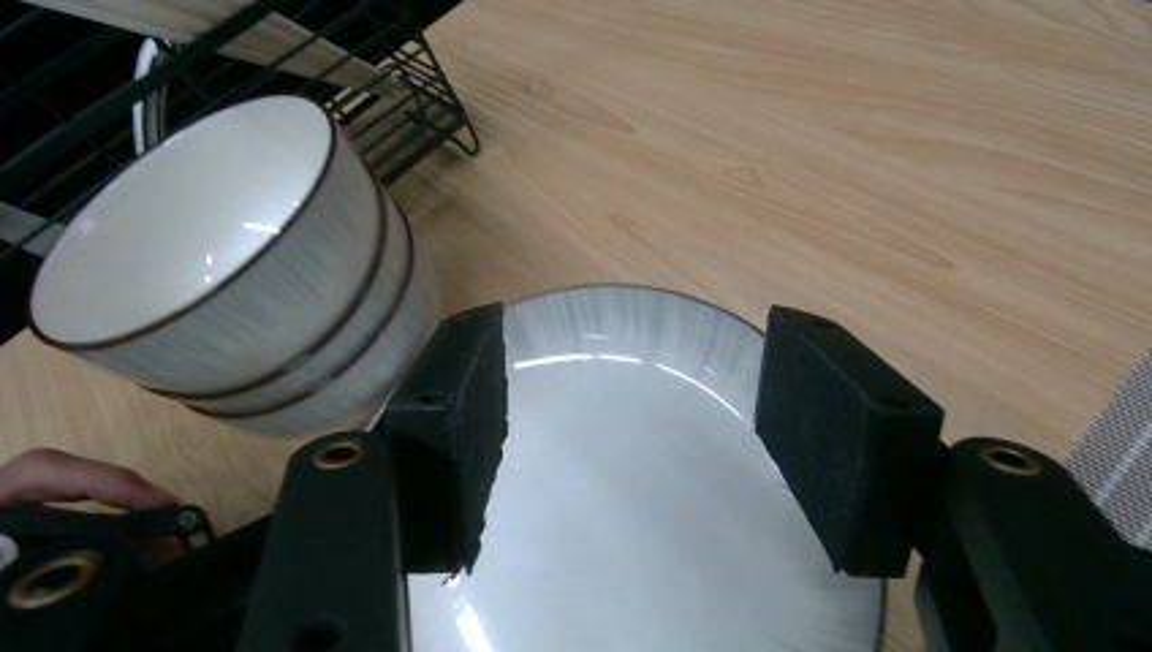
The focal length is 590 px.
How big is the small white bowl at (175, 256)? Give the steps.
True size ≈ 10.0 cm
Edge pixels: (75, 352), (362, 161)
Apparent size = √((362 - 75)² + (352 - 161)²) = 345 px
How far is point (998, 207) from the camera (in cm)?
24.8
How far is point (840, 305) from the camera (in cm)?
24.3
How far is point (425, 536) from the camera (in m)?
0.07
